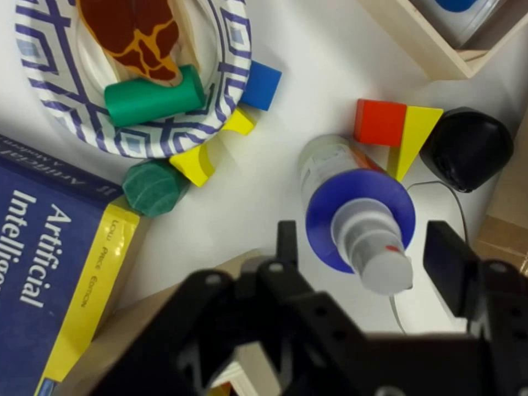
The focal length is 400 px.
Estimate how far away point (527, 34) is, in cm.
28.9
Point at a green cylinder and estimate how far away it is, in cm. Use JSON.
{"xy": [140, 102], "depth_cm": 26.1}
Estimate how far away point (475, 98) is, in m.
0.302
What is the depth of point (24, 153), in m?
0.290
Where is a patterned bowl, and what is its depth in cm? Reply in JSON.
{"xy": [69, 75], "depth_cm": 27.0}
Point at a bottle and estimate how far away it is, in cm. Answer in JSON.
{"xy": [357, 204], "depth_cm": 19.7}
